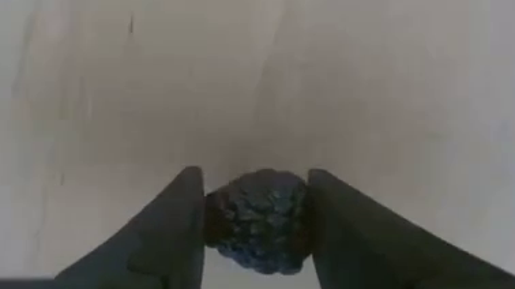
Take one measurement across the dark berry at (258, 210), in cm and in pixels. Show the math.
Real size ~ 2.2 cm
Edge pixels: (258, 171), (258, 271)
Size in the image = 271 - 171 = 100 px
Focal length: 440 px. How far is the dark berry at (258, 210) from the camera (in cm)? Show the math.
Distance from the camera = focal length * real size / size in the image = 440 * 2.2 / 100 = 9.7 cm
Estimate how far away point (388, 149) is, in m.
0.117
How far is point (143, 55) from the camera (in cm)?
11.0
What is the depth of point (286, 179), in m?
0.101
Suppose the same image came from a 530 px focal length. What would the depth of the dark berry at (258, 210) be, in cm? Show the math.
Distance from the camera = focal length * real size / size in the image = 530 * 2.2 / 100 = 11.7 cm
